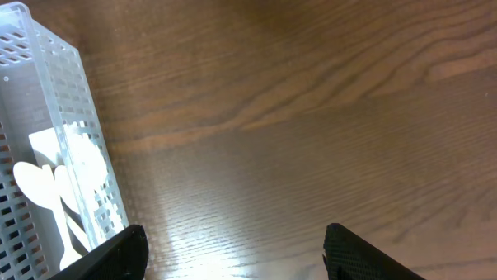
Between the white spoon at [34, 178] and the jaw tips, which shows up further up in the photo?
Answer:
the white spoon at [34, 178]
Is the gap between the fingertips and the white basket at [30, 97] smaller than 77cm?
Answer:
yes
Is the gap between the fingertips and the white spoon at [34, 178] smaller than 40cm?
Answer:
yes
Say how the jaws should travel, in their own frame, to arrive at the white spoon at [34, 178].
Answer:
22.3cm to the left, 8.6cm down, 18.4cm forward
